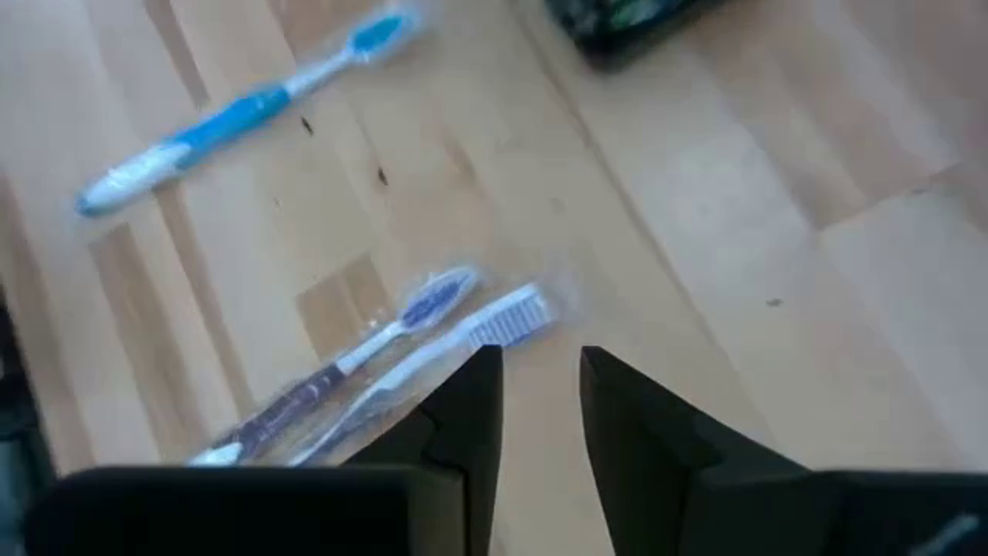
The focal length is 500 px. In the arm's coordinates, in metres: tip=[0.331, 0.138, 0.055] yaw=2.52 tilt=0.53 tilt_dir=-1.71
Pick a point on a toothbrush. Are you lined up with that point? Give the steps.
Toothbrush: at (392, 25)
Going straight down, the gripper lands at: (575, 353)
Offset right in the image ≈ -0.069 m
Offset up in the image ≈ 0.129 m
Image right, in the arm's axes = (cos(yaw), sin(yaw)) = (cos(2.52), sin(2.52)) = (-0.813, 0.582)
Image up, in the arm's axes = (-sin(yaw), cos(yaw)) = (-0.582, -0.813)
Move = offset right × image right + offset up × image up = -0.069 × (-0.813, 0.582) + 0.129 × (-0.582, -0.813) = (-0.019, -0.145) m
Target = tip + move = (0.331, 0.138) + (-0.019, -0.145) = (0.312, -0.007) m
Distance to move = √((-0.019)² + (-0.145)²) = 0.146 m
Lined up (within 0.02 m)? 0.146 ≥ 0.02, so no
